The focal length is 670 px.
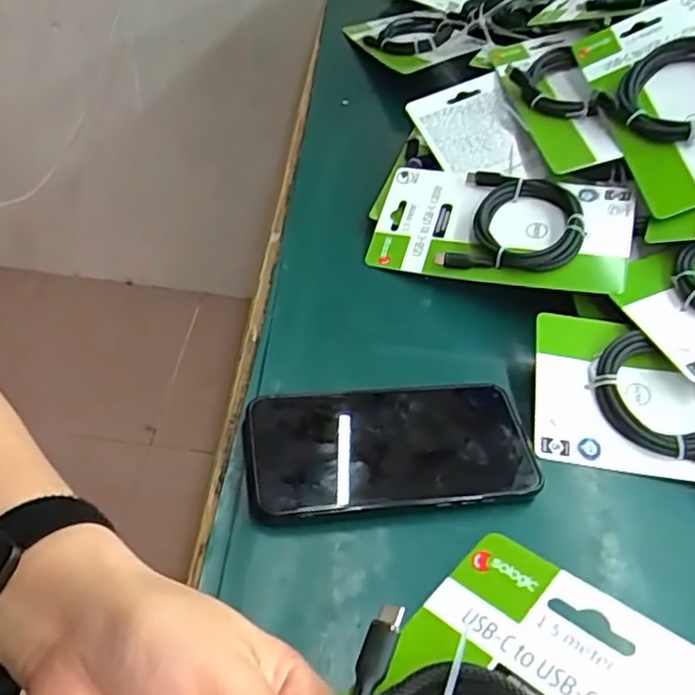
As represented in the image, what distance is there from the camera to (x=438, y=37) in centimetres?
70.5

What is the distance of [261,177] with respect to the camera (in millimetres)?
1322

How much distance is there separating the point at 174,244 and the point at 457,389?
1204 millimetres

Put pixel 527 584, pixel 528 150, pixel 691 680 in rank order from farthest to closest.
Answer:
pixel 528 150 > pixel 527 584 > pixel 691 680

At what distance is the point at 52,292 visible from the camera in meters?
1.550

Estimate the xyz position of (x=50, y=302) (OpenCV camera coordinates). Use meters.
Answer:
(-0.687, -0.103, 1.546)

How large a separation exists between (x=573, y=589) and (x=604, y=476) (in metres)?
0.157

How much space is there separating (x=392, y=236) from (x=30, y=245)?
47.90 inches

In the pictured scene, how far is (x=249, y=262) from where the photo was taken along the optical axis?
1.472 metres

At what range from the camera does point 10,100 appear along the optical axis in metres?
1.280

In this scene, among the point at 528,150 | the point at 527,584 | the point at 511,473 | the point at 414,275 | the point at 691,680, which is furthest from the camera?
the point at 528,150

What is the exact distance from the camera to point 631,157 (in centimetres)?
49.1

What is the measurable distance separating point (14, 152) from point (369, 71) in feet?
3.100

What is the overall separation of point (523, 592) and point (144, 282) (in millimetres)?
1418

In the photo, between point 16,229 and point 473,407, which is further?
point 16,229

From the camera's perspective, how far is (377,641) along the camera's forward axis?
228mm

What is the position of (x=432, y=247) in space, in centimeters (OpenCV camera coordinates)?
(6.4, -7.5, 49.9)

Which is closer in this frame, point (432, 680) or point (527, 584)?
point (432, 680)

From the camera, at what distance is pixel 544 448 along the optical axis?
39.3cm

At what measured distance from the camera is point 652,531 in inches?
14.41

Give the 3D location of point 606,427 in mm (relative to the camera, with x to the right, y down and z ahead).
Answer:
(156, 48, 401)

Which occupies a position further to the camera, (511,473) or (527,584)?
(511,473)

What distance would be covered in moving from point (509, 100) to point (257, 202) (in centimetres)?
87.6
